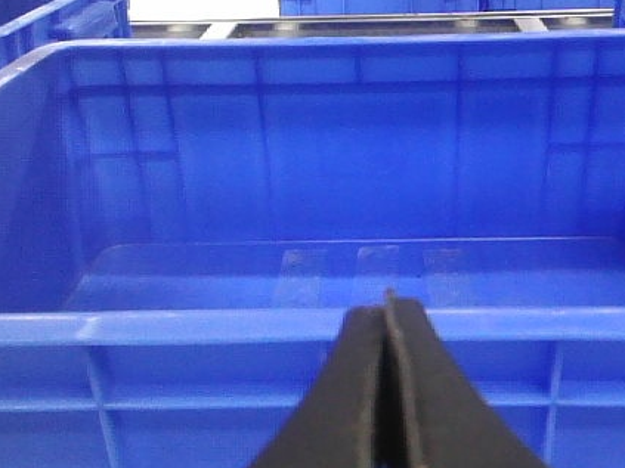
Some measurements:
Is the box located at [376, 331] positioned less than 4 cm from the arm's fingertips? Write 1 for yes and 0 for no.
1
